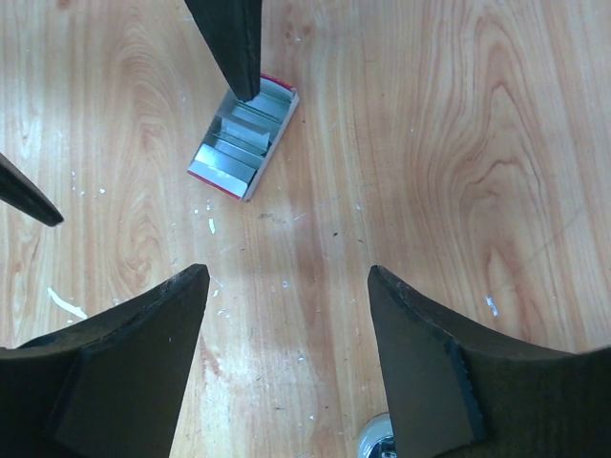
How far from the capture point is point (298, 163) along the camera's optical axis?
207 mm

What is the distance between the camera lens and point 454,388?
6.8cm

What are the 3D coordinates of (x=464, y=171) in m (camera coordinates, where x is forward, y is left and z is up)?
(0.188, -0.082, 0.028)

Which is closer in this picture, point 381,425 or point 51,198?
point 381,425

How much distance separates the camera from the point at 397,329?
10.8 cm

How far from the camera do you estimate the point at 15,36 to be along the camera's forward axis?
26.1 centimetres

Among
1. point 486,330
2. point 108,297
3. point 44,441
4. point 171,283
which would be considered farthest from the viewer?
point 108,297

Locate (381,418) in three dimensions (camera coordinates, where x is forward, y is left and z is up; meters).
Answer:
(0.181, -0.039, -0.094)

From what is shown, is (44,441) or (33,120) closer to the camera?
(44,441)

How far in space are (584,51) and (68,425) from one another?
0.247 meters

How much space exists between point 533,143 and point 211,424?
0.222 m

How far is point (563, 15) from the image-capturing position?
18.6 cm

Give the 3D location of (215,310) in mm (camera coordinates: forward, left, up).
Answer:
(207, 49, -47)

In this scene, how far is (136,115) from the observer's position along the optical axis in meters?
0.233

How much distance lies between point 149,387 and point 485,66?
0.207 metres

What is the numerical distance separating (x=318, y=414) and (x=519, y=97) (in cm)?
19.1

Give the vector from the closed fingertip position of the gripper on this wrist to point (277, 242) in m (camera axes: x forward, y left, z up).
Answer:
(0.055, 0.008, 0.011)

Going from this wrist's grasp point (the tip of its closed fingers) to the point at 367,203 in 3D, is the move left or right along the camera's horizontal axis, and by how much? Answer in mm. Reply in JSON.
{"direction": "right", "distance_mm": 40}

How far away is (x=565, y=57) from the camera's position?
0.184m

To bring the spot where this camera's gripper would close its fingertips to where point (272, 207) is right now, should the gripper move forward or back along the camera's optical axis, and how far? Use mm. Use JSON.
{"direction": "forward", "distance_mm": 58}

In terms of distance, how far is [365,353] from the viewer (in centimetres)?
18.8

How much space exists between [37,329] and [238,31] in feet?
0.719

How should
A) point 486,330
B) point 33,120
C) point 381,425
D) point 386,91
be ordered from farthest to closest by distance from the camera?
point 33,120 → point 386,91 → point 381,425 → point 486,330

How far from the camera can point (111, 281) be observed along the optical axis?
223 millimetres

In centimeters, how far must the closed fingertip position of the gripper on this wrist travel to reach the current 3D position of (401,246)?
7.1

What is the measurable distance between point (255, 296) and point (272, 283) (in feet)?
0.039

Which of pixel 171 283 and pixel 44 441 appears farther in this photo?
pixel 171 283
